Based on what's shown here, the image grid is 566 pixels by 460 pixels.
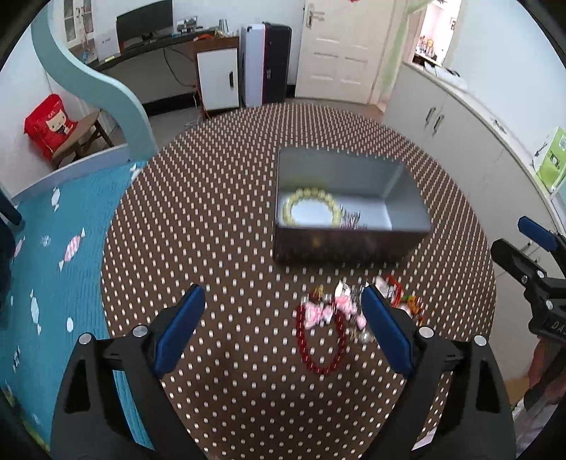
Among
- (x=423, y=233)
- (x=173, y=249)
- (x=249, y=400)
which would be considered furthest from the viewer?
(x=173, y=249)

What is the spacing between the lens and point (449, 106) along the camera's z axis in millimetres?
666

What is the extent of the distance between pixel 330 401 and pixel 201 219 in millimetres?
232

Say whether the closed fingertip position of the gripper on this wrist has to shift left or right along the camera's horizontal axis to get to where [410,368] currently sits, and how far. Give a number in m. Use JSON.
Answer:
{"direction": "right", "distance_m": 0.044}

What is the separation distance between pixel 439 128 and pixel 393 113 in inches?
15.11

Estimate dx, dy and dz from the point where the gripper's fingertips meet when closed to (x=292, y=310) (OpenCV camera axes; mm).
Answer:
(9, 40, 59)

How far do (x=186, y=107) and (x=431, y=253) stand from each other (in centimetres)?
229.1

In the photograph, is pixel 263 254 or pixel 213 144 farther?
pixel 213 144

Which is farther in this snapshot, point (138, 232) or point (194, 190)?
point (194, 190)

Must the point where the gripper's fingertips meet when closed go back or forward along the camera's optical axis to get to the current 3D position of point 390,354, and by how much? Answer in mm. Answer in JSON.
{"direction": "back", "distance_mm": 60}

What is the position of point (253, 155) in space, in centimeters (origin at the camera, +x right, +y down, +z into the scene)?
(-4.3, -10.6, 30.1)

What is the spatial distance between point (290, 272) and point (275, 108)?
33.2 centimetres

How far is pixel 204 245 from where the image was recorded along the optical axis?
21.8cm

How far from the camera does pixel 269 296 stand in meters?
0.20

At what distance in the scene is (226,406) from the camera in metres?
0.14

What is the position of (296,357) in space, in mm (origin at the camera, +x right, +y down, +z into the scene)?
(12, 113, 166)

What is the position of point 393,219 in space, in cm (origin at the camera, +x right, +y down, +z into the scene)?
(13.4, -1.0, 24.0)

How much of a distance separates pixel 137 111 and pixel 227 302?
676mm

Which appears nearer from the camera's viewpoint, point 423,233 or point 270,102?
point 423,233

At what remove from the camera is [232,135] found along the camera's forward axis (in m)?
0.33

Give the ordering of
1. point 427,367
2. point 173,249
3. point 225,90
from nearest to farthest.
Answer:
point 427,367 → point 173,249 → point 225,90

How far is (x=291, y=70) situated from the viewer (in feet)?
5.57

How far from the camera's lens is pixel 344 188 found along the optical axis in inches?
10.16

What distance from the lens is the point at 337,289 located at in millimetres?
202

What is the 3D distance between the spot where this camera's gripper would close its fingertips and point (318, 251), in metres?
0.07

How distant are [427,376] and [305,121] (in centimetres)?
40.1

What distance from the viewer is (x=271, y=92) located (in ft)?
4.92
